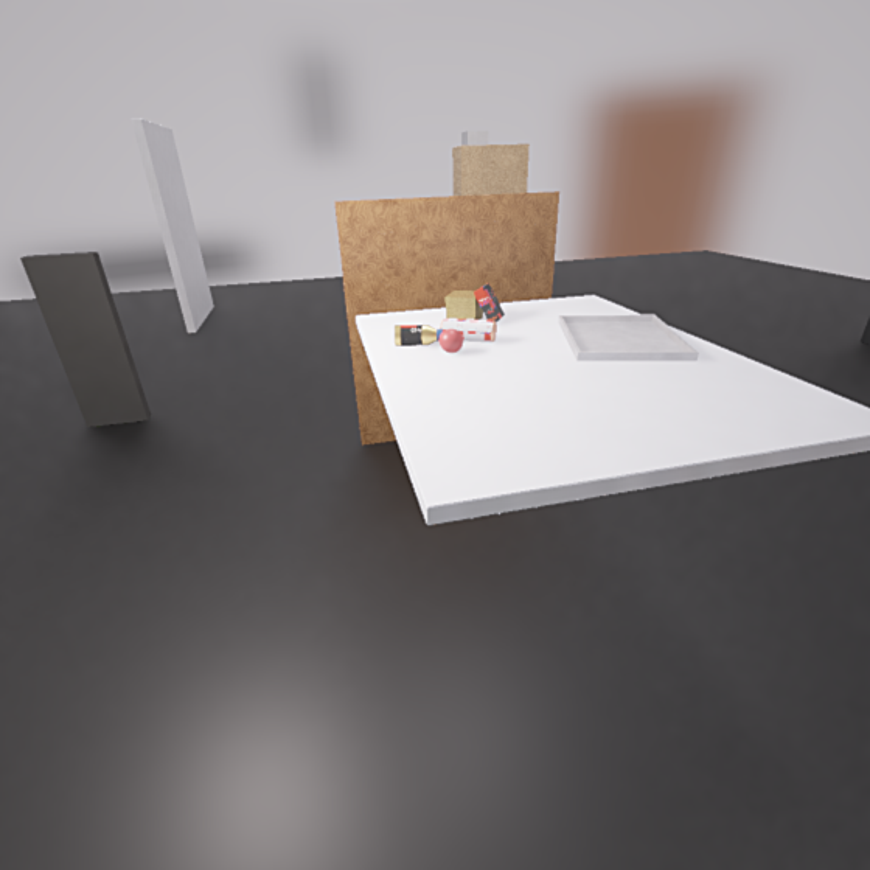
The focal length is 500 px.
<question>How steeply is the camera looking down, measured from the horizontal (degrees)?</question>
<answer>28°.</answer>
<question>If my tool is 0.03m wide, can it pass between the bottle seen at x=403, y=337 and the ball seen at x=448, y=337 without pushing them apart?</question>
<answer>No.</answer>
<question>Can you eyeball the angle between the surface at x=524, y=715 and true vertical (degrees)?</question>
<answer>90°.</answer>
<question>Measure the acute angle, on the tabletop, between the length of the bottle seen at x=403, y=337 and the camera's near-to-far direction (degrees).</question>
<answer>84°.</answer>
